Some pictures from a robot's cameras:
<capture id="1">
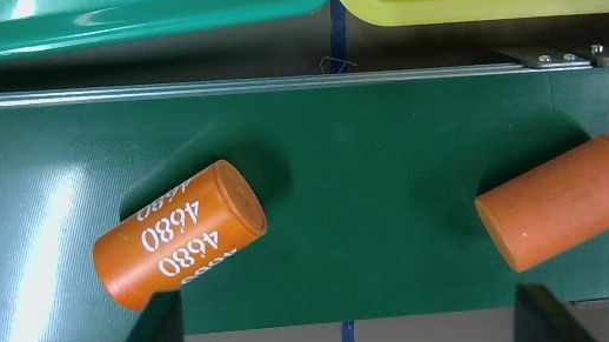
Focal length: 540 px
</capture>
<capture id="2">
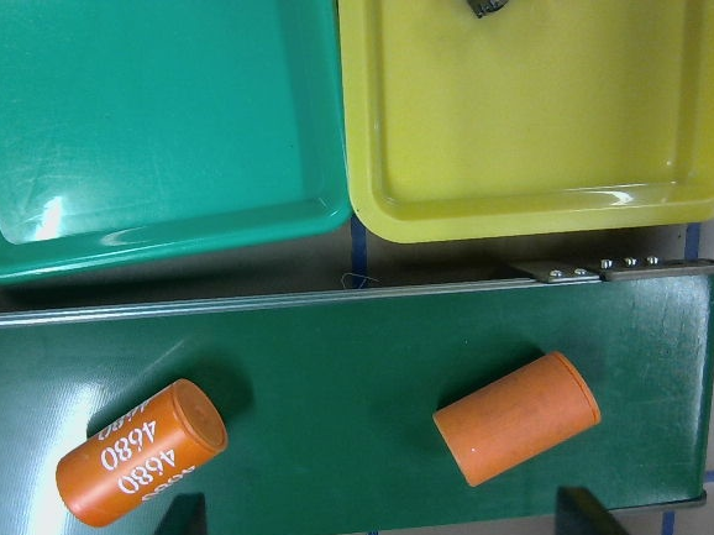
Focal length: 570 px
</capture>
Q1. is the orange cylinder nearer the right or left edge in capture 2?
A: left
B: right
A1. A

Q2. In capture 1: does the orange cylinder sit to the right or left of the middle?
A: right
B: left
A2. B

